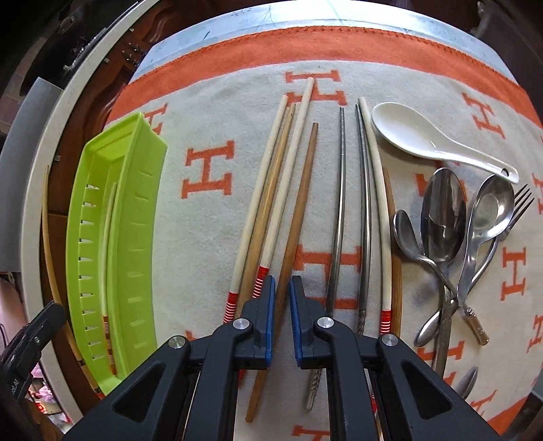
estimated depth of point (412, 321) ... 108 mm
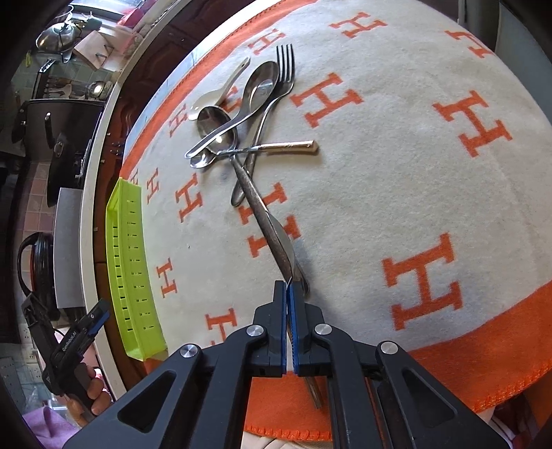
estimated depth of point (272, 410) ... 148 mm
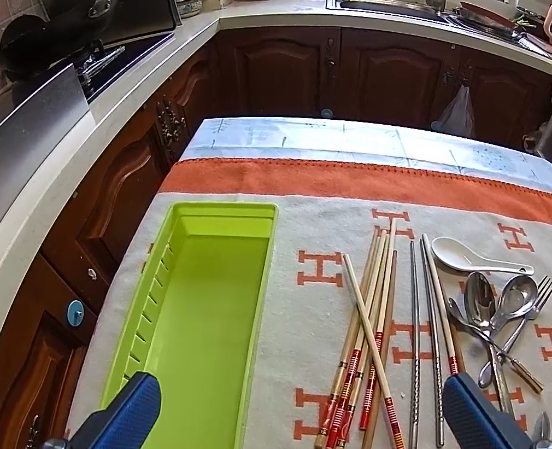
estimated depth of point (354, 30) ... 829 mm
